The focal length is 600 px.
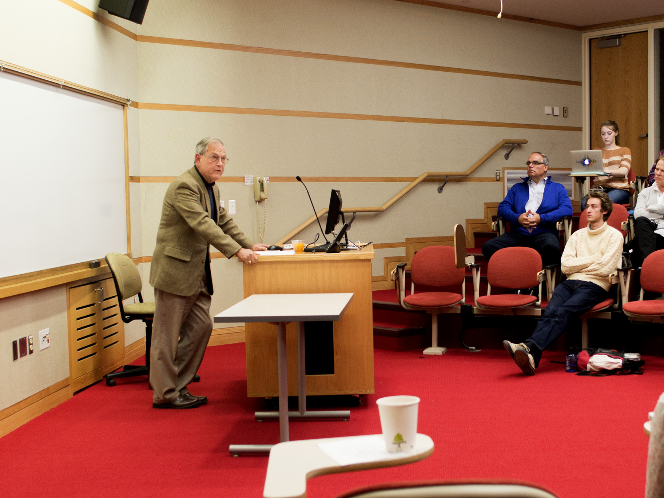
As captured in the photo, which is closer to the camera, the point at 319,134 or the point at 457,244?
the point at 457,244

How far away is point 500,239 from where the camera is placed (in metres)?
5.52

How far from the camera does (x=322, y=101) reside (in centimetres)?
612

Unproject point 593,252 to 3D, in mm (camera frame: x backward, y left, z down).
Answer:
(-4638, -2035, 25)

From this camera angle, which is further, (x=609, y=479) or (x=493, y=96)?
(x=493, y=96)

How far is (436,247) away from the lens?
5.22 meters

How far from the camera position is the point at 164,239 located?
368cm

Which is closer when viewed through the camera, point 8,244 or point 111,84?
point 8,244

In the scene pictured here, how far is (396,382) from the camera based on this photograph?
163 inches

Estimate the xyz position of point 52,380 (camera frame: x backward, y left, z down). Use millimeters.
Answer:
(-3895, 1794, 845)

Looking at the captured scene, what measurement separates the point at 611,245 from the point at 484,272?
5.17 feet

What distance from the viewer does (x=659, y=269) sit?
14.5 feet

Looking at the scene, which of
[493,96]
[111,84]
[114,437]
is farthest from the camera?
[493,96]

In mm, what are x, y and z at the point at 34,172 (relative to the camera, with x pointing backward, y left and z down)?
(-3727, 1831, -472)

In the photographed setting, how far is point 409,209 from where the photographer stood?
21.8 feet

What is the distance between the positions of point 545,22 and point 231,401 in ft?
20.4

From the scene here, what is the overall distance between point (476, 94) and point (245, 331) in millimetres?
4677

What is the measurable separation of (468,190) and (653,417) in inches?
238

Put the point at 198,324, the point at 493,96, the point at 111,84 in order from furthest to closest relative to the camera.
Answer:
the point at 493,96
the point at 111,84
the point at 198,324

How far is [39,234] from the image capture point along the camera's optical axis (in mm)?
3797

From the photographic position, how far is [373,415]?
347cm

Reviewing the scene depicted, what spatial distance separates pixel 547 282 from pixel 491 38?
3.55 meters

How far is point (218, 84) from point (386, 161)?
196cm
